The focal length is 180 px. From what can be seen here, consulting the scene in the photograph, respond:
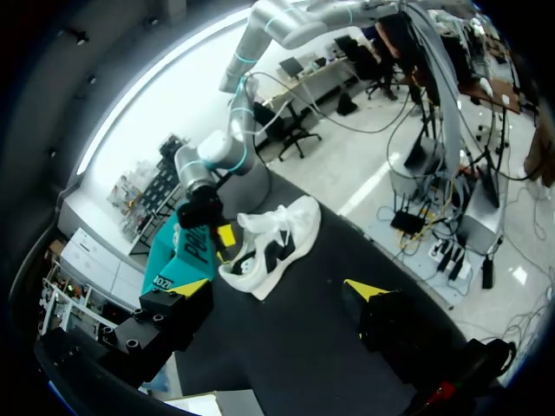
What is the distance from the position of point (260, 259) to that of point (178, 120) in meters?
3.184

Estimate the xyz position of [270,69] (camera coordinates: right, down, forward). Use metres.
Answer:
(-0.148, -2.651, 2.640)

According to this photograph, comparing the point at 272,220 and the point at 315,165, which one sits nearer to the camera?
the point at 272,220

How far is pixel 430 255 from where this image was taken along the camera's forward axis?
0.684 metres

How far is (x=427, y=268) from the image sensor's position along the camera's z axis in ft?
2.189

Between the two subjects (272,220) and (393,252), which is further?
(393,252)

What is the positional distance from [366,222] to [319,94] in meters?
3.244

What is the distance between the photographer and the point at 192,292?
0.257 feet

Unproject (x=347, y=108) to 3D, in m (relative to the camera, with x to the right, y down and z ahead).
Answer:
(1.054, -1.583, 2.327)

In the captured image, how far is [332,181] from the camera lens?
1.714 metres

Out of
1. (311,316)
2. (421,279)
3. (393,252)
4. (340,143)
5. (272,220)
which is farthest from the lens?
(340,143)

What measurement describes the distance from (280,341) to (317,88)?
4090 millimetres

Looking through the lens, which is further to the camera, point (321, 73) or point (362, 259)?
point (321, 73)

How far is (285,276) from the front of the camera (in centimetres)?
41.4

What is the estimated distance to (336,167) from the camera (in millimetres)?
1799

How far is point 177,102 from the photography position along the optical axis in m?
2.355

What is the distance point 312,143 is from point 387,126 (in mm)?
1076

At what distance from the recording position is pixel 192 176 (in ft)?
1.446

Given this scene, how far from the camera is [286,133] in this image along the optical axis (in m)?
2.099

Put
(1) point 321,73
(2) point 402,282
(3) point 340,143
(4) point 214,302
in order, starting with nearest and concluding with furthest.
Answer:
(2) point 402,282, (4) point 214,302, (3) point 340,143, (1) point 321,73

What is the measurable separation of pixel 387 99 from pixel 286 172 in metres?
2.023

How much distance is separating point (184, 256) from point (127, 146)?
3244 millimetres

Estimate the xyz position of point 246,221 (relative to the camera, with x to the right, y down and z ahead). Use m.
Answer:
(-0.064, 0.018, 0.368)
